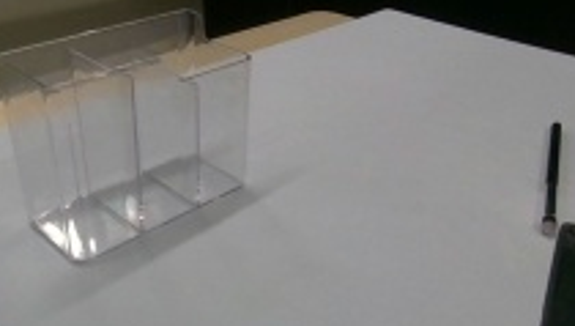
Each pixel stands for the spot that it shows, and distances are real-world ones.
the point at (403, 42) ↔ the point at (362, 264) distance - 38.0 centimeters
the point at (113, 53) / the point at (379, 4) distance - 114.2 centimeters
the point at (379, 4) depth (from camera) - 139.2 centimeters
